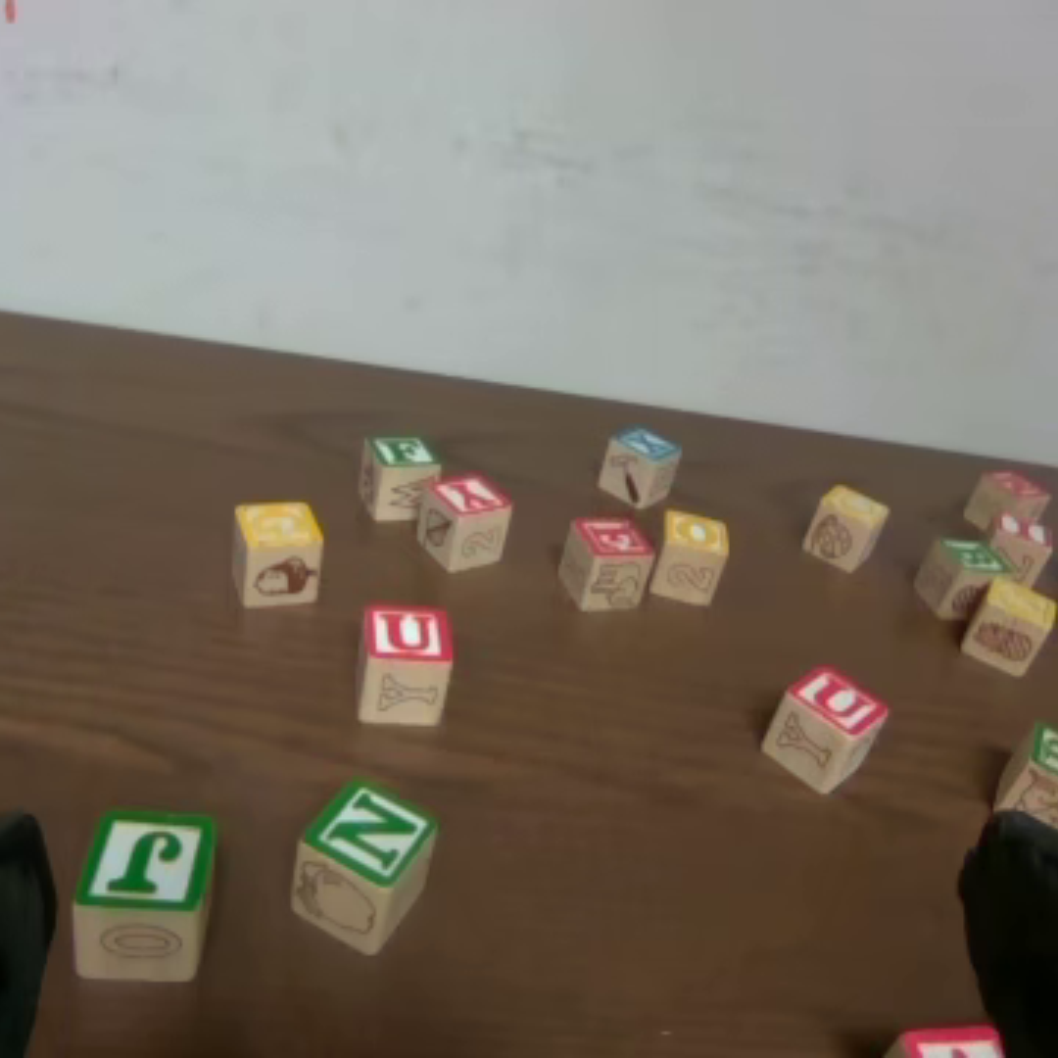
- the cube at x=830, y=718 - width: 3.6 centimeters
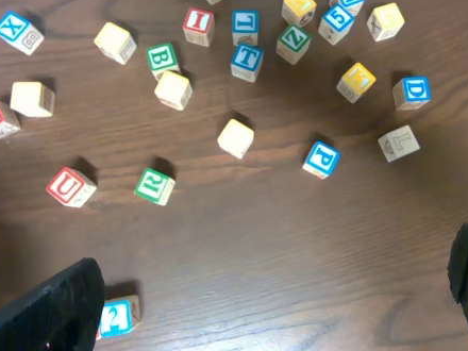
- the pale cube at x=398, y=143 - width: 3.8 centimeters
